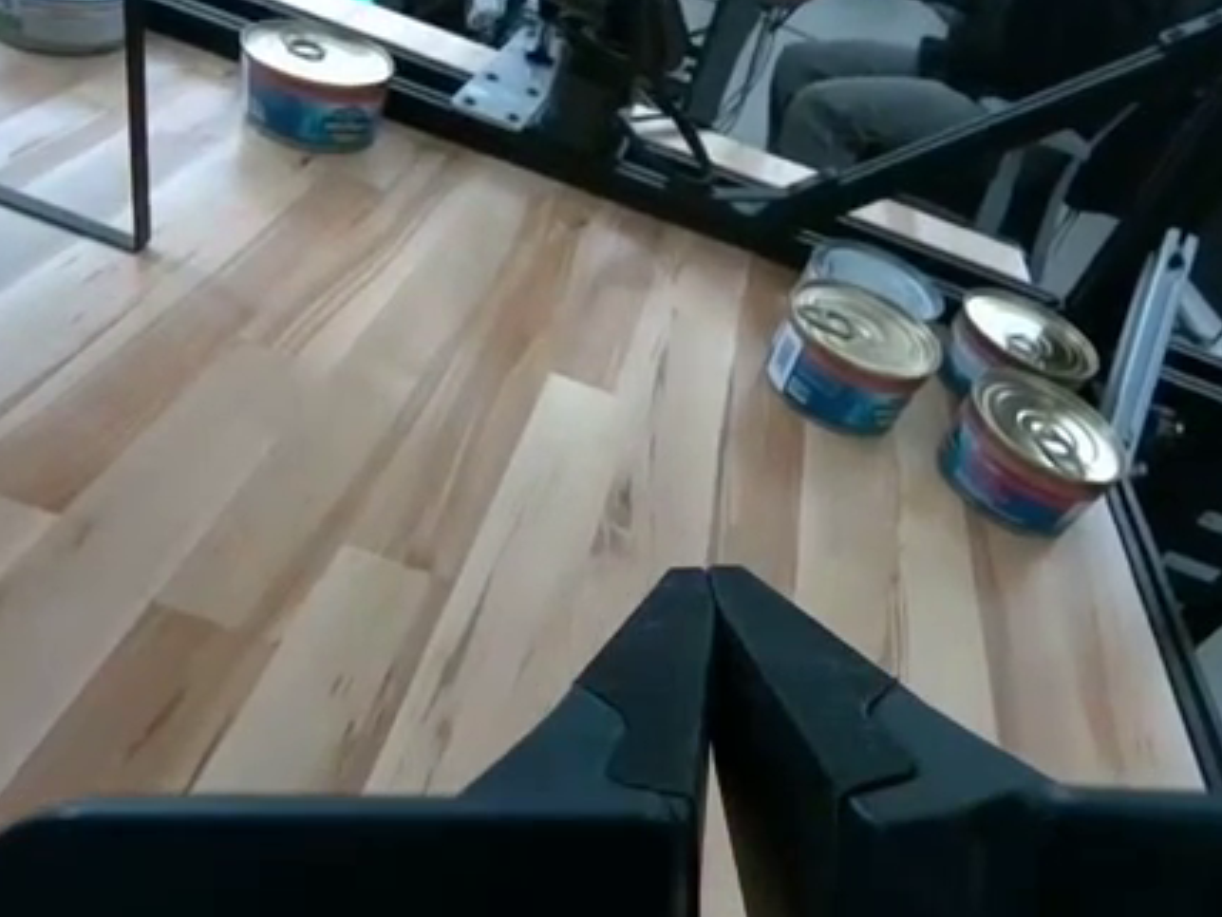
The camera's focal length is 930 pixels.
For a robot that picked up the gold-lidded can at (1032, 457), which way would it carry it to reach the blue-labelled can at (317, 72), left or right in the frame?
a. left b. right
a
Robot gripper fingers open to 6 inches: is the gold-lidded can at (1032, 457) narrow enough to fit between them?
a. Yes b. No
a
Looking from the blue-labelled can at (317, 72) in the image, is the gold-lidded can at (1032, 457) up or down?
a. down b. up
a
